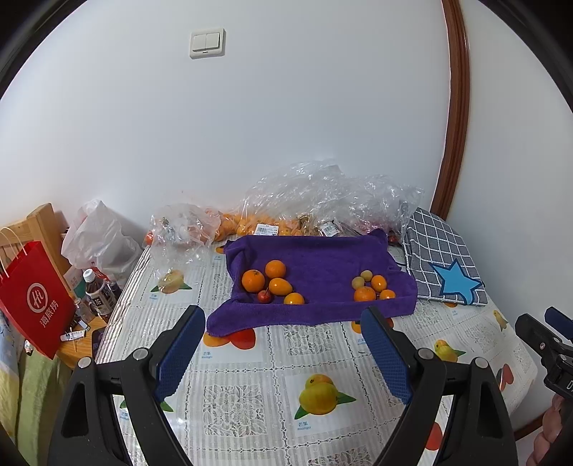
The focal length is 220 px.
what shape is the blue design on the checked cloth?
It's a five-pointed star.
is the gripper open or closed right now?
The gripper is open, with its two black fingers spread apart.
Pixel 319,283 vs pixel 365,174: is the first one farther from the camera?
No.
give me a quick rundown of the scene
A table with a white fruit-print cover stands near a pale wall, with a purple item in the middle holding two groups of small round orange and yellowish fruit-like items. Clear plastic bags of orange items sit behind it, and a dark checked cloth is on the right. On the left there's a red bag, a white plastic bag and a dark bottle, and two black gripper fingers reach in from the bottom.
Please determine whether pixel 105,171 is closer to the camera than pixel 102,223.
No.
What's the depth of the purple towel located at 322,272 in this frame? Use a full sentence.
The estimated depth of the purple towel located at 322,272 from the camera is 46.1 centimeters.
